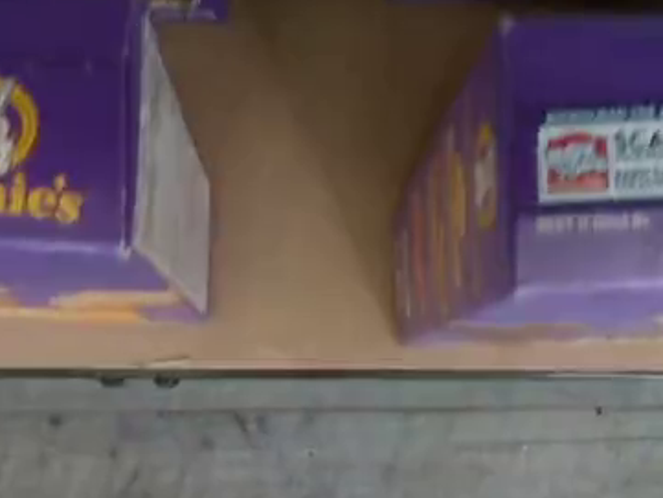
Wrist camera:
[request] Between the surface at column 460, row 122 and the surface at column 608, row 76, which is nearer the lens?
[reply] The surface at column 608, row 76
[request] Looking at this photo, would you say the surface at column 625, row 228 is nearer to the camera than the surface at column 245, row 418?
[reply] Yes
[request] For this image, is the surface at column 320, row 430 less than 70cm away from the camera?
[reply] Yes
